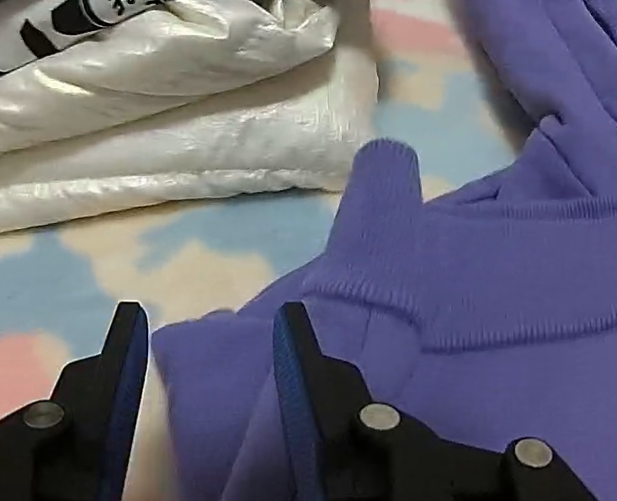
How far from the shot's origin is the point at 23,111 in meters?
0.178

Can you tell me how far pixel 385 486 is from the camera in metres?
0.072

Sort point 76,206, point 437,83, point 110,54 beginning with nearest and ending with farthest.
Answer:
point 110,54, point 76,206, point 437,83

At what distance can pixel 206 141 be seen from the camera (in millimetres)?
205

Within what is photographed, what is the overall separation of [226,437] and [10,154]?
158 mm

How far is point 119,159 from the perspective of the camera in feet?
0.670

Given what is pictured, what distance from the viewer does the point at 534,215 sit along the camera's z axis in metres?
0.177

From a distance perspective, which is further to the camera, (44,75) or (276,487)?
(44,75)

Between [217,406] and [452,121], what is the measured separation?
17.4 cm

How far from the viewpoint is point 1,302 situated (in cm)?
19.8

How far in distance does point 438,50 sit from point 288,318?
0.222 meters

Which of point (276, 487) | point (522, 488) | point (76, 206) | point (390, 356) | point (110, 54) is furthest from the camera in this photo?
point (76, 206)

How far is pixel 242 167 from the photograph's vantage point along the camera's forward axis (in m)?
0.212

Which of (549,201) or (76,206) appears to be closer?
(549,201)

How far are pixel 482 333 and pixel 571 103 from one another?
4.48 inches

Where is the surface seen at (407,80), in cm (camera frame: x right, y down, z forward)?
(5.5, -8.8, 26.3)

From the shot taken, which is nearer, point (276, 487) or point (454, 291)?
point (276, 487)

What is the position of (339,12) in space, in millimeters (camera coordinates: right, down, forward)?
(17, -102, 210)

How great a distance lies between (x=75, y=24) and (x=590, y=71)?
246 millimetres

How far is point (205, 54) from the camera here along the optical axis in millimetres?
176

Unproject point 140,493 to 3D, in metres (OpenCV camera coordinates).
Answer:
(-0.051, 0.082, 0.153)

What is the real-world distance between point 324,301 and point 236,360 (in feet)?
0.121

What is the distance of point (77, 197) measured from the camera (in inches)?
8.28
